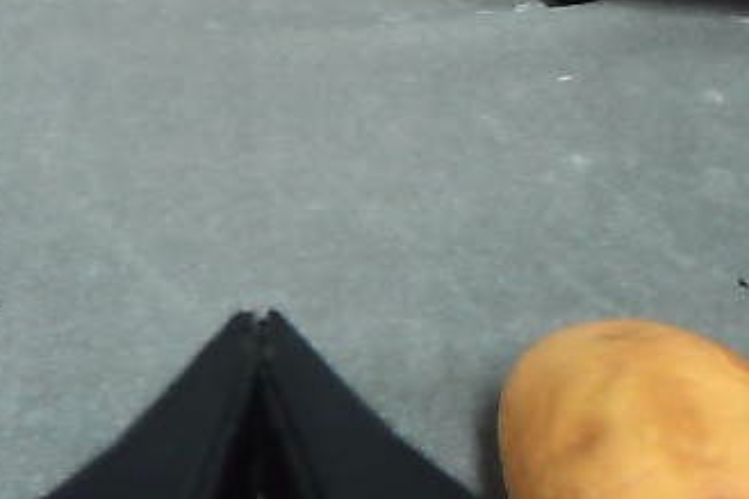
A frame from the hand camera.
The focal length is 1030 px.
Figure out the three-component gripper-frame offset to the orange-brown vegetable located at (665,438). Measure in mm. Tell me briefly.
Should be 73 mm right, 46 mm down and 52 mm forward.

